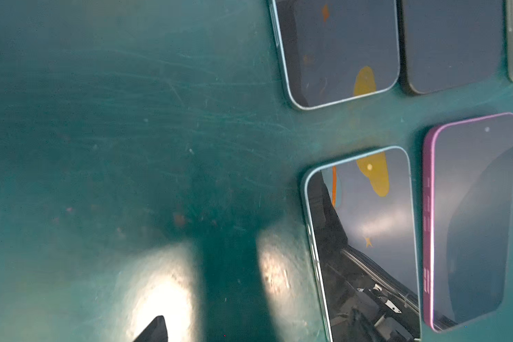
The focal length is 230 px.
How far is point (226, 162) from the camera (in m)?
0.13
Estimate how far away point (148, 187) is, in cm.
12.3
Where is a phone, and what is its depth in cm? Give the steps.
Location: (469, 153)
Edges: (461, 324), (472, 119)
Apparent span = sqrt((472 - 461)^2 + (324 - 119)^2) = 205 px
True span ≈ 15.1 cm
Depth = focal length * true span / apparent span = 230 * 15.1 / 205 = 16.9 cm
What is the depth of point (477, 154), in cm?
16.2
